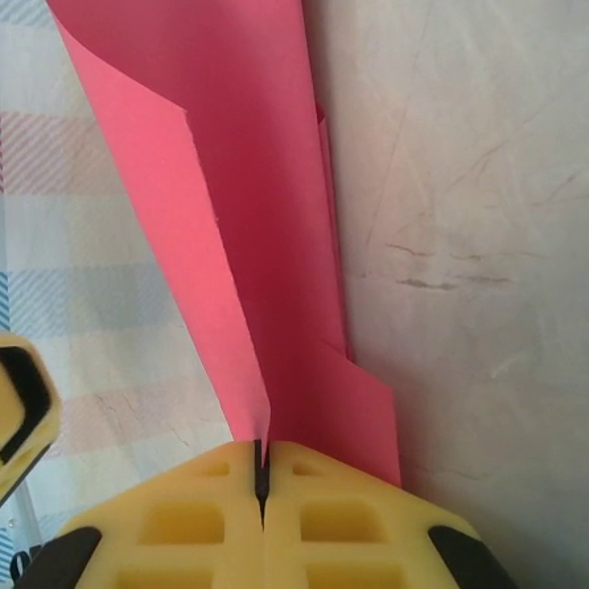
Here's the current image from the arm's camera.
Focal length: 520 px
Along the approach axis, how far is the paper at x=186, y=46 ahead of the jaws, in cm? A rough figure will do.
3 centimetres along the approach axis.

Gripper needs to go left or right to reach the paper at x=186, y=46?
From what I can see, left.

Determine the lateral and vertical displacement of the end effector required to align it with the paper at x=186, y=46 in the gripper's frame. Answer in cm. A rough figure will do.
Go 1 centimetre to the left and 7 centimetres up.

